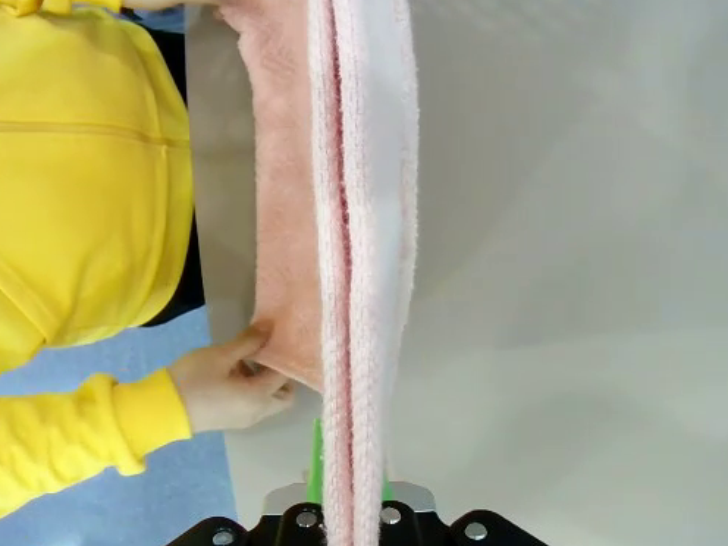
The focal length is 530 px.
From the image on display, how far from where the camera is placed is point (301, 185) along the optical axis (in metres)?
0.482

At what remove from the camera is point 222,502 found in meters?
1.640

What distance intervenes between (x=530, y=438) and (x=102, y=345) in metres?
1.630

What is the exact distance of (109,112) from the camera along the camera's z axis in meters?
0.433

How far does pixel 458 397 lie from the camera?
492 millimetres

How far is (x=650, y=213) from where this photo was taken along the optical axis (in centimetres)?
42.5

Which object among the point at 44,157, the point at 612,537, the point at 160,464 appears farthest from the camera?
the point at 160,464

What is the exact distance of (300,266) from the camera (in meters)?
0.486

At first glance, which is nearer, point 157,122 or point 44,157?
point 44,157

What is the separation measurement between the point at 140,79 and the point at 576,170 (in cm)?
42.2

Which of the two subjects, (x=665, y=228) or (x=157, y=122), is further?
(x=157, y=122)

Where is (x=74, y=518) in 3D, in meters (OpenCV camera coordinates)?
(-1.247, 1.038, 1.876)

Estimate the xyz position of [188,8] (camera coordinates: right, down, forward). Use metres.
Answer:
(-0.190, -0.294, 0.515)

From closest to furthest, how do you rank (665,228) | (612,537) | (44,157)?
1. (44,157)
2. (665,228)
3. (612,537)

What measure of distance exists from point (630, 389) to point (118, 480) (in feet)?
6.234

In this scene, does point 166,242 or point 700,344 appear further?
point 166,242

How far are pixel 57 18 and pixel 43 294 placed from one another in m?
0.256

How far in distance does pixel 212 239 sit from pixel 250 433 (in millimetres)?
215

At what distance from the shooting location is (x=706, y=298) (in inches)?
16.46

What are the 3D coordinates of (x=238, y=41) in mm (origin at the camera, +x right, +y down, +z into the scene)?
(-127, -240, 505)

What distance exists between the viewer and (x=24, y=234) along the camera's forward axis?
14.13 inches

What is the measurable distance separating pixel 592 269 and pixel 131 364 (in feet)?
5.275

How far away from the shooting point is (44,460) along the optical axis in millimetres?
361
